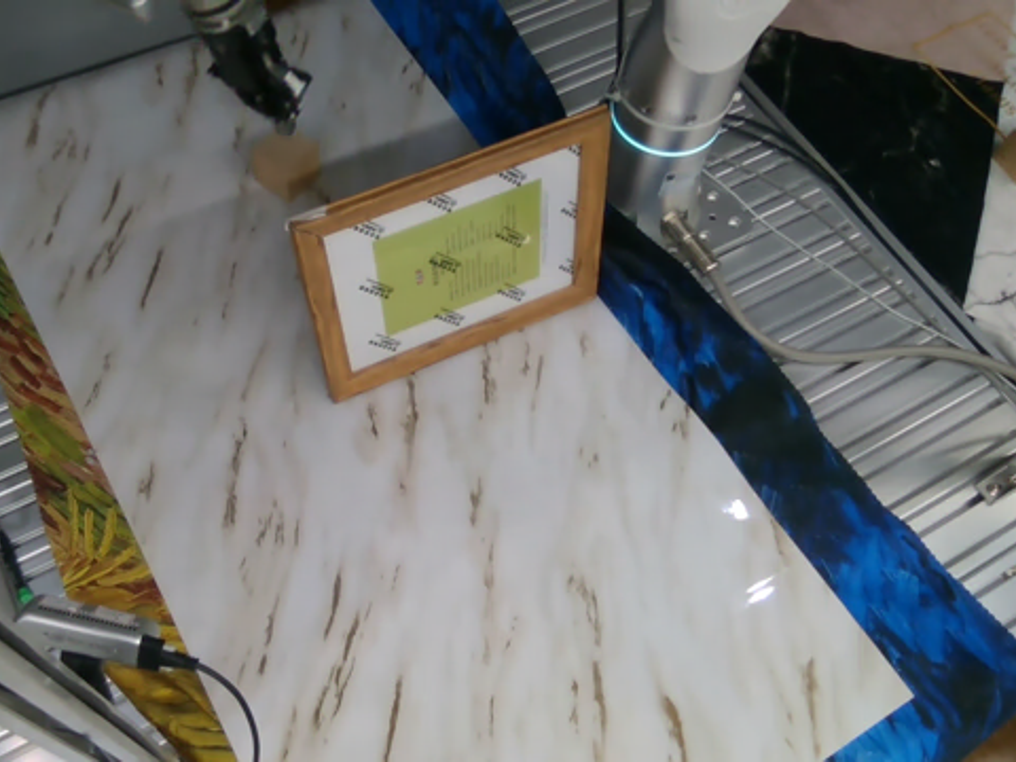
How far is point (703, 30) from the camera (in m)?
0.92
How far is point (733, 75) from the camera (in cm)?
98.6
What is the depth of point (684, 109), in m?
1.01
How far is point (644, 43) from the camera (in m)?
0.99
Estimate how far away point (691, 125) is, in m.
1.04
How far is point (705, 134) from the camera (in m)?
1.06
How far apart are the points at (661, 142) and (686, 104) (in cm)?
6.1
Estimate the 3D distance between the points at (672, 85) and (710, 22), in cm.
9.1
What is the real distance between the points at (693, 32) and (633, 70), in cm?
10.5
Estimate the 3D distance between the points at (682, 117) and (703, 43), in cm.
10.2
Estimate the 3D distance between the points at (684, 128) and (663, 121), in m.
0.02
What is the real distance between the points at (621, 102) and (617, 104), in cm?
1.3
